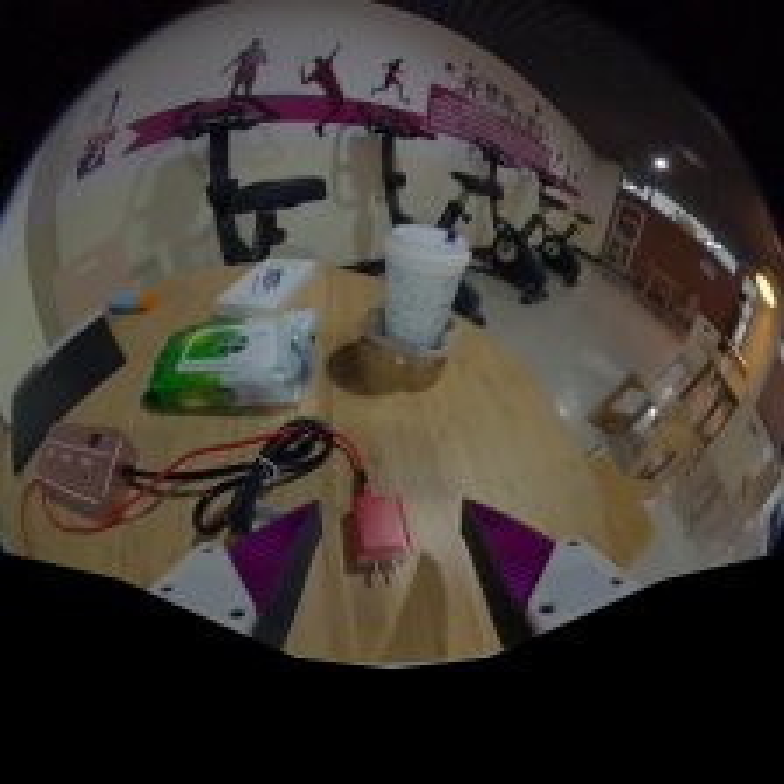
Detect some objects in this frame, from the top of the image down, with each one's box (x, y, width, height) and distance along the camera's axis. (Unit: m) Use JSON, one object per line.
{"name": "black exercise bike", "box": [476, 136, 74, 168], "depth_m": 2.667}
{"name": "white paper cup", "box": [385, 224, 87, 126], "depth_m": 0.266}
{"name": "white box", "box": [214, 259, 101, 59], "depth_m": 0.426}
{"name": "green wet wipes pack", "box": [140, 308, 175, 105], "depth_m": 0.272}
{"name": "wooden chair", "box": [584, 374, 70, 60], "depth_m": 1.433}
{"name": "black coiled cable", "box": [126, 416, 206, 120], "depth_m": 0.250}
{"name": "wooden chair", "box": [584, 448, 70, 119], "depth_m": 0.582}
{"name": "red charger plug", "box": [354, 497, 59, 70], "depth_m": 0.193}

